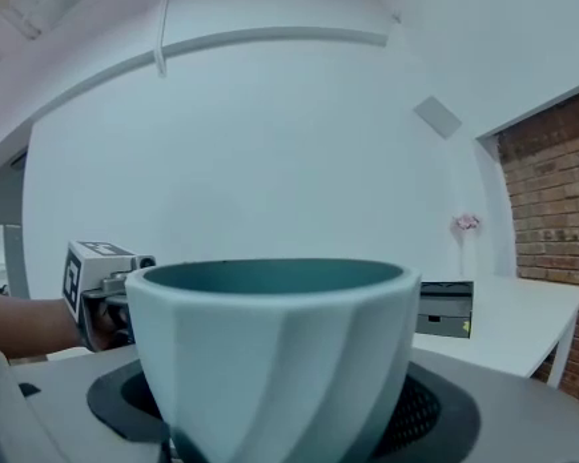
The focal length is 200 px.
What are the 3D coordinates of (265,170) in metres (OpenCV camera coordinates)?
(-0.090, -0.232, 0.745)

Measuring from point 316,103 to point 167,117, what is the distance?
64.6 centimetres

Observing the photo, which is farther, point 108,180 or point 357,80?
point 357,80

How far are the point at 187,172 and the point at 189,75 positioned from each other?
497mm

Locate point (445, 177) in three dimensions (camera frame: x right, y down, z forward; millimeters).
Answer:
(771, -267, 845)

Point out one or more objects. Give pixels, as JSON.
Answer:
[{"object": "cup", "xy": [273, 371]}]

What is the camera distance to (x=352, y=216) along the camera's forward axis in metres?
0.776

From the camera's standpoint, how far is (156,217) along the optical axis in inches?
27.09

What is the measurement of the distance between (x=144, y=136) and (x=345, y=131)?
2.824ft

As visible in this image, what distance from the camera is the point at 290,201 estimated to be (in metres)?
0.751

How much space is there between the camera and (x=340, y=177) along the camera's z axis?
77.8cm

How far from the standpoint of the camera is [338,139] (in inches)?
30.97

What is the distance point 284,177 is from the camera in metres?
0.752

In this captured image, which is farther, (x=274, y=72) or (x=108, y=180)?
(x=274, y=72)

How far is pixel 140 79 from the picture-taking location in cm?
70.0

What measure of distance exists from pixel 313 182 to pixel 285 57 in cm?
64.6

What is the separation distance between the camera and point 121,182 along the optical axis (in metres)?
0.675
